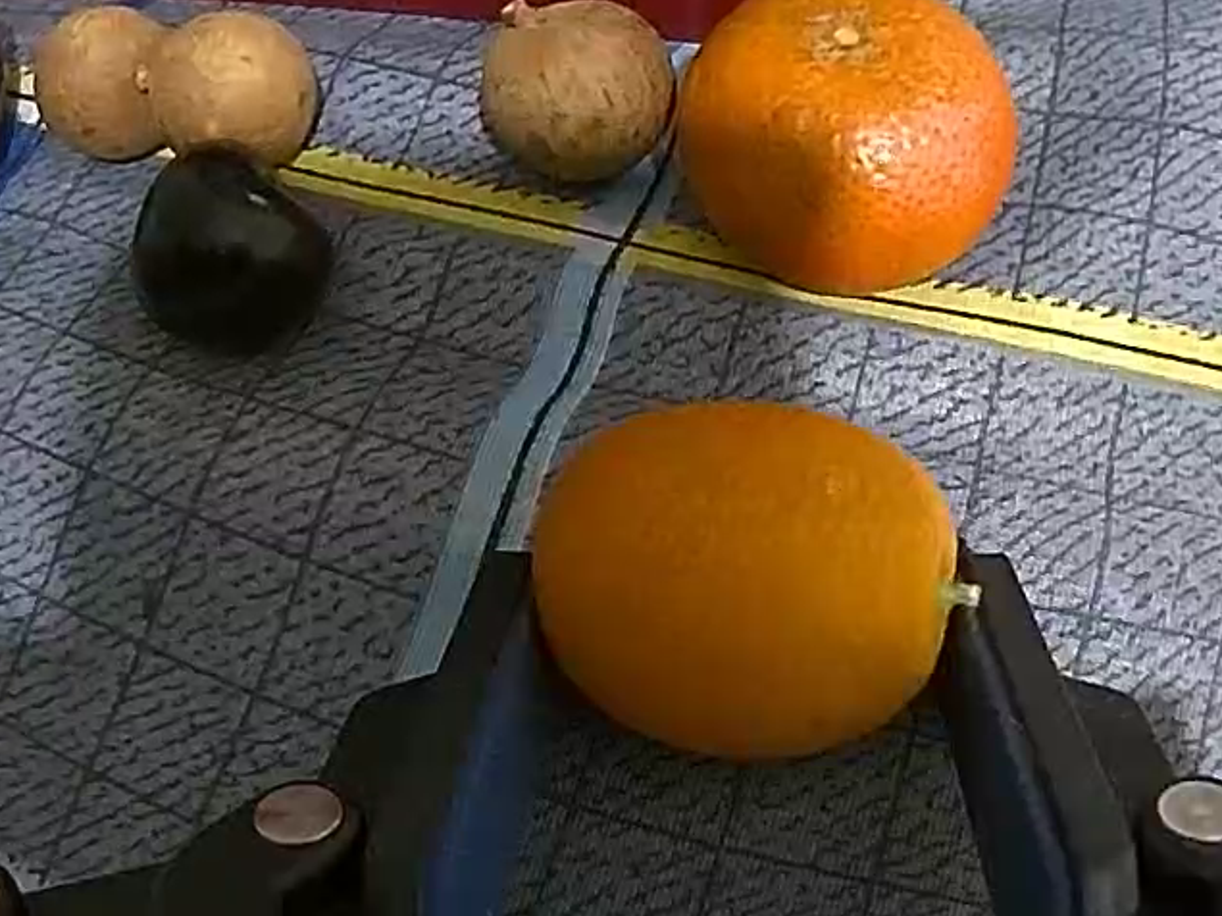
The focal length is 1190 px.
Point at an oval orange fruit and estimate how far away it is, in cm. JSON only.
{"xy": [743, 574], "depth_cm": 10.1}
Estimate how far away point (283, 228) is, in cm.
13.6
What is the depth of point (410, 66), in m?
0.172
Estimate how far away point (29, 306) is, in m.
0.148
